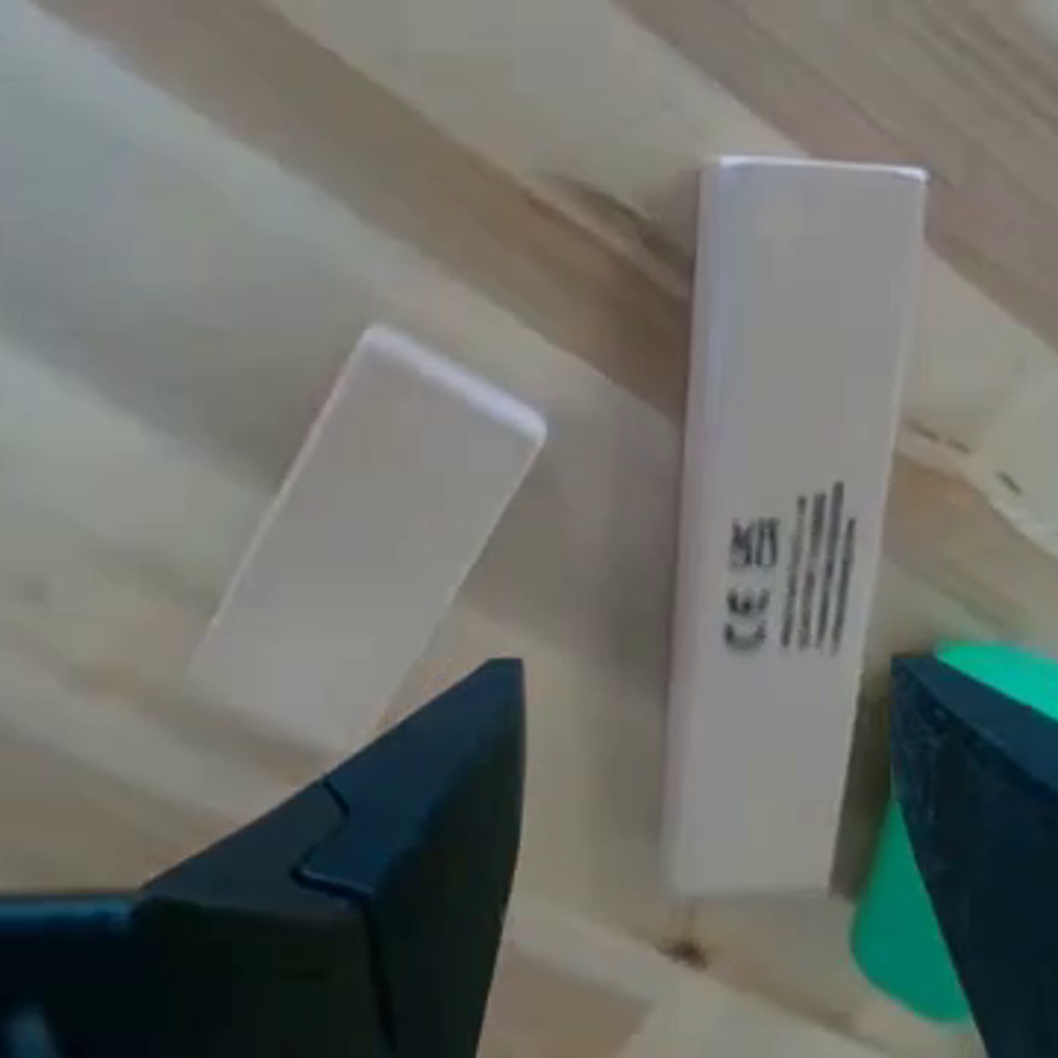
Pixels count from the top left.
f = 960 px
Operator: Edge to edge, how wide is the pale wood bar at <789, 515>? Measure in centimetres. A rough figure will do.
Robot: ~3 centimetres
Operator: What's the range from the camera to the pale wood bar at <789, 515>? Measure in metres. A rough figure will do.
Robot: ~0.15 metres
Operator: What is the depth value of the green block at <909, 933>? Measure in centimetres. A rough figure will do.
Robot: ~17 centimetres
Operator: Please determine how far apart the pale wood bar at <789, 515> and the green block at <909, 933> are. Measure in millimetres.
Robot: ~81 millimetres
